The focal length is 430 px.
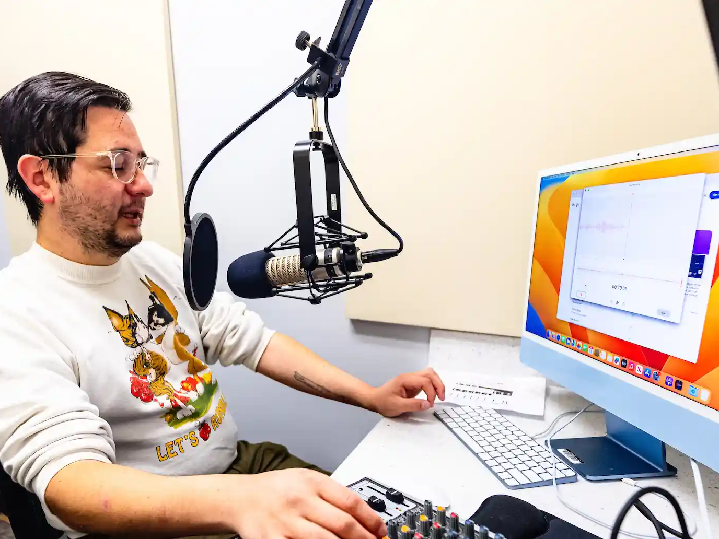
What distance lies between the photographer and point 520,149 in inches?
39.5

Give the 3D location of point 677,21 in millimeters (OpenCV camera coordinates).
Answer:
(638, -497, 841)

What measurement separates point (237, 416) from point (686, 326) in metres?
1.33

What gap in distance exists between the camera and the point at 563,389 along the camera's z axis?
39.3 inches

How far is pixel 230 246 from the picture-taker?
1.39 meters

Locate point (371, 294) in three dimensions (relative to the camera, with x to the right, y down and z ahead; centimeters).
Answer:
(4, 7, 121)

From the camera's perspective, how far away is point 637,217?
64 cm

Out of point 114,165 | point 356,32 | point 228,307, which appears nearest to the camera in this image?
point 356,32

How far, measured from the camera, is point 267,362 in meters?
1.08

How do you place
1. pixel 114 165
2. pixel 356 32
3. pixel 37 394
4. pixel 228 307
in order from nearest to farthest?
pixel 356 32 < pixel 37 394 < pixel 114 165 < pixel 228 307

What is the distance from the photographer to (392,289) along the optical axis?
1.18 meters

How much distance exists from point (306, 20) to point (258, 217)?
0.57 meters

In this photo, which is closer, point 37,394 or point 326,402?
point 37,394

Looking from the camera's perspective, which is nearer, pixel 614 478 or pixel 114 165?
pixel 614 478

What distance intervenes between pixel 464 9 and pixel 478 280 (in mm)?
650

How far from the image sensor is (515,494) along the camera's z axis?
63cm

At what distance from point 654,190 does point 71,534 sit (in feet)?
3.51

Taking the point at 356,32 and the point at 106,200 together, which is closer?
the point at 356,32

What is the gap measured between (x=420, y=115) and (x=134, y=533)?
1008mm

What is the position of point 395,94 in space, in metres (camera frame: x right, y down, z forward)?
(0.09, -0.45, 1.11)

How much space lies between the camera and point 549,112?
0.97 metres

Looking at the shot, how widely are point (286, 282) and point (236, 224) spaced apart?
909 millimetres

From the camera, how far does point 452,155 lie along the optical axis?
107 cm
